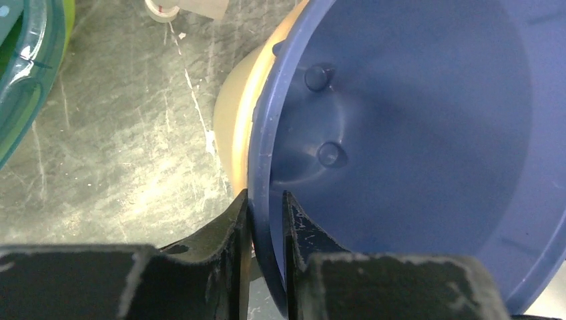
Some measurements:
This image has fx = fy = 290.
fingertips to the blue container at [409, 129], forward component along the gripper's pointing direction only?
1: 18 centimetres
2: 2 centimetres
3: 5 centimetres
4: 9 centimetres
4
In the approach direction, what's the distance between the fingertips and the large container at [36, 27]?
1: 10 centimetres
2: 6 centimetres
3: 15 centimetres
1
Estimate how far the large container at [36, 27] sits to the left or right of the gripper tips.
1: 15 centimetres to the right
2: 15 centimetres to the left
2
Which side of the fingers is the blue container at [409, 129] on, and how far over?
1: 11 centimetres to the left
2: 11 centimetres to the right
2
